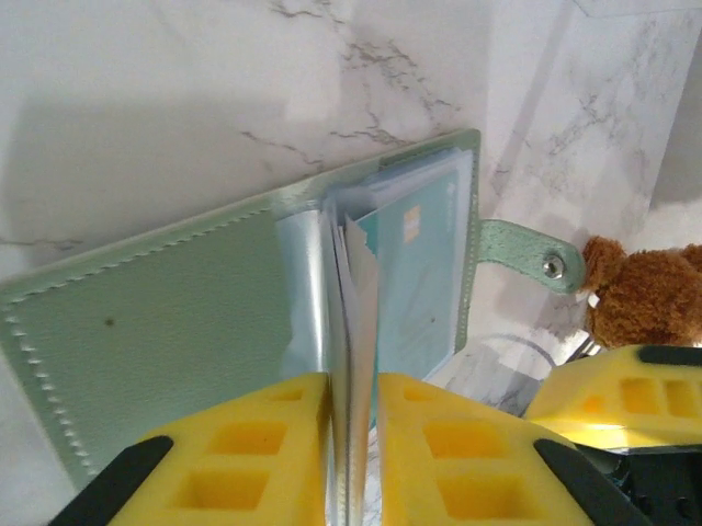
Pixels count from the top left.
### If you swept your gaze across the photo from one side edge to the other, which edge, right or left, should you start from to reach the brown teddy bear at (647, 289) as late as possible?
left

### Which way should the camera pan to bring the brown teddy bear at (647, 289) to the middle of the frame: left or right?
right

### If someone blew on the grey-green card holder at (188, 308) from the side facing away from the middle of the photo, which way would it drift in the image, right or left?
right

### Were both items moved onto the same ray from the camera without changing their distances, which would be the occluded one, the brown teddy bear at (647, 289) or the teal-blue credit card at (411, 275)?
the brown teddy bear

### Would a depth camera at this viewpoint give the brown teddy bear at (647, 289) a lesser depth reading than the teal-blue credit card at (411, 275)?
no

